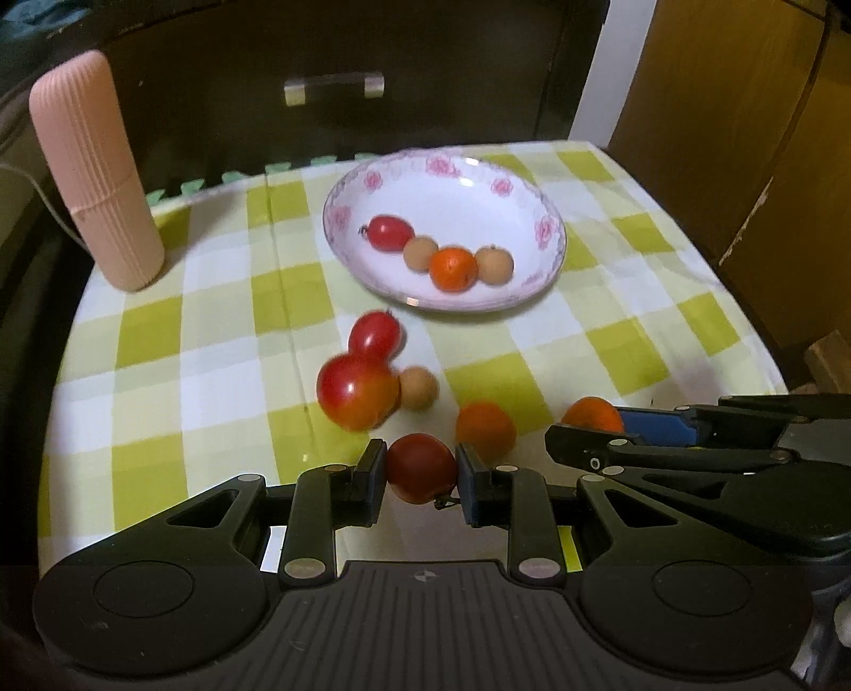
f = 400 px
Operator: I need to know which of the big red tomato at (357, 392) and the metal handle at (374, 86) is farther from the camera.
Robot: the metal handle
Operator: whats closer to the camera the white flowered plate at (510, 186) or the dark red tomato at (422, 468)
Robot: the dark red tomato
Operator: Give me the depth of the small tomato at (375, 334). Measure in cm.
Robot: about 23.0cm
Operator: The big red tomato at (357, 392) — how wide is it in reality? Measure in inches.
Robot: about 1.7in
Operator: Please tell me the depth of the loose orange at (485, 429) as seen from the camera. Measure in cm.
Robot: about 20.5cm
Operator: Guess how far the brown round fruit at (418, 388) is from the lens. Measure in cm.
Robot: about 22.2cm
